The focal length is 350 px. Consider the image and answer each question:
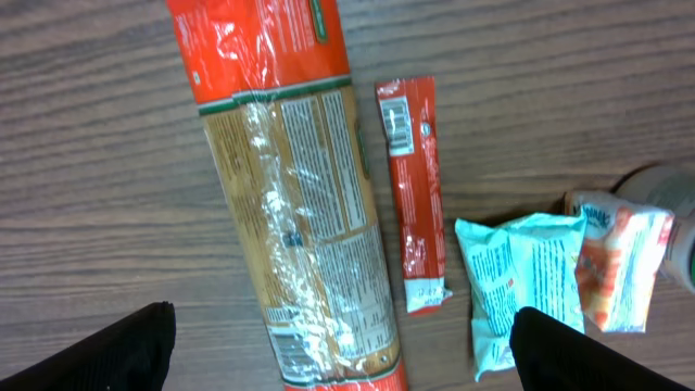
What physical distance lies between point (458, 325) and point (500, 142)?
0.134 meters

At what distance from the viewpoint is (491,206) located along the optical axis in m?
0.232

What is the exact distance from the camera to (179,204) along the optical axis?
21.8 cm

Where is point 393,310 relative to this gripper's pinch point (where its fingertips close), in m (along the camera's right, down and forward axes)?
(0.035, 0.048, 0.155)

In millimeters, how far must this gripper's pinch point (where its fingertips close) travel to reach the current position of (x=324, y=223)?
97

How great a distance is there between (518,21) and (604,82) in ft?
0.222

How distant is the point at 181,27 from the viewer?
0.536 feet

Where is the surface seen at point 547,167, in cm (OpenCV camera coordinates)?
(13.1, -1.7, 22.6)

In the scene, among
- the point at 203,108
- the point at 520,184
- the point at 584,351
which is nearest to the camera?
the point at 584,351

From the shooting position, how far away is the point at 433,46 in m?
0.201

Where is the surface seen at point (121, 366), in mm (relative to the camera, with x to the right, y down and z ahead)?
(-47, 37, 74)

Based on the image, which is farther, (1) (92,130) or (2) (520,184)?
(2) (520,184)

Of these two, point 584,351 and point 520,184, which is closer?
point 584,351

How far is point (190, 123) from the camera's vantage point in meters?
0.205

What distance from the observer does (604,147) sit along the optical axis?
0.224 metres

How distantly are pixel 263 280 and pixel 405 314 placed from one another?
0.108 meters

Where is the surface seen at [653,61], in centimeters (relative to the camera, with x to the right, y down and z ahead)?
(18.6, -8.0, 21.0)

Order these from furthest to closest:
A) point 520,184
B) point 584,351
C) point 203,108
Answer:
point 520,184, point 203,108, point 584,351

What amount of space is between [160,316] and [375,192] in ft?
0.507

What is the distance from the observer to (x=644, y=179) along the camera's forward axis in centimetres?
21.8

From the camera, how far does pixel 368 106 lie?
208 mm

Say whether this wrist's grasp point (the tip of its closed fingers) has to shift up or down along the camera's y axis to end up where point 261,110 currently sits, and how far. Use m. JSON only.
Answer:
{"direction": "up", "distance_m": 0.075}

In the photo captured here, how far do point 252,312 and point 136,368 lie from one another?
0.558 ft

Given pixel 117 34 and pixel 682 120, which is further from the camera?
pixel 682 120

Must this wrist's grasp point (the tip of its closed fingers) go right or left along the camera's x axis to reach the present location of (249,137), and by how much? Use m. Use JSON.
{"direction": "left", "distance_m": 0.047}

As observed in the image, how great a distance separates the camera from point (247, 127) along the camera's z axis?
17.2 cm

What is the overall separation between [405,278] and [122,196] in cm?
18.5
